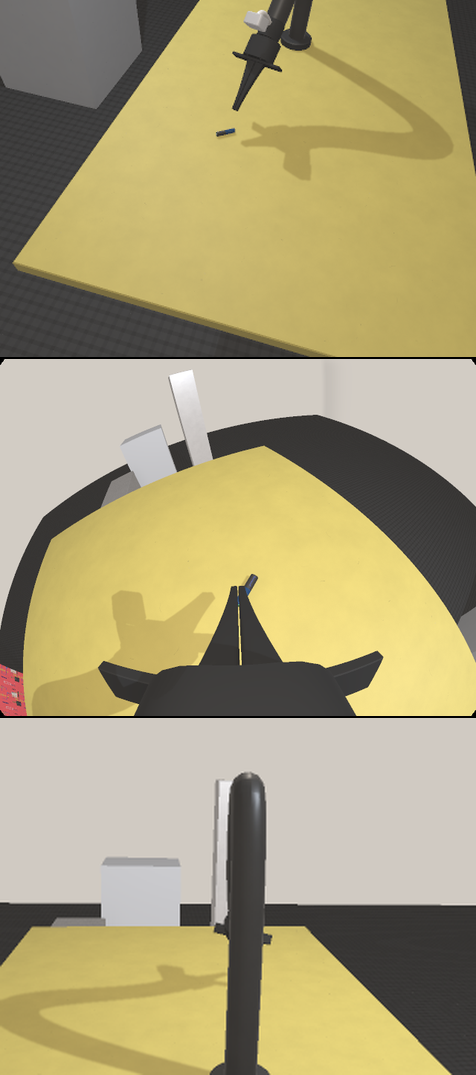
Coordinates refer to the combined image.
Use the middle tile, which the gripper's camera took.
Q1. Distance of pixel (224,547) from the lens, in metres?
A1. Close to 0.274 metres.

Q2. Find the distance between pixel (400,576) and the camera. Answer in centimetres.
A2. Pixel (400,576) sits about 18.8 centimetres away.

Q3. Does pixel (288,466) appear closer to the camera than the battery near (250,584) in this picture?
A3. no

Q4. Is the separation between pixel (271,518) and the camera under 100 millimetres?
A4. no

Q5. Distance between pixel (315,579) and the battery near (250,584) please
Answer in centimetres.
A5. My estimate is 8.4 centimetres.

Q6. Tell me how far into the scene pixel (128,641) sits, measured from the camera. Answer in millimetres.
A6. Looks like 187 millimetres.

